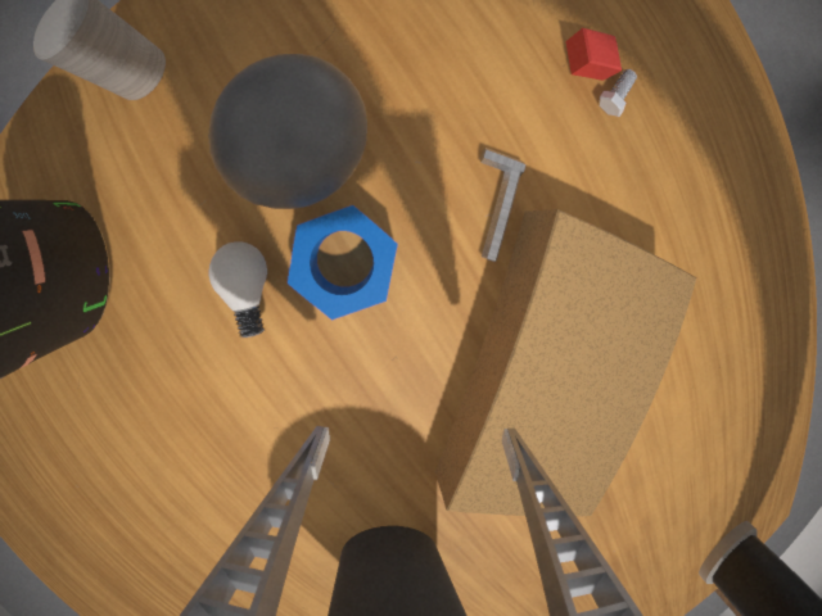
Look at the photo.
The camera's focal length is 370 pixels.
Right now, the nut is 0.06 m from the gripper tips.
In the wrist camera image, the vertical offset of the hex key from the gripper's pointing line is 0.07 m up.
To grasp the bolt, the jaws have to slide right.
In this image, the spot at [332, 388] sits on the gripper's left.
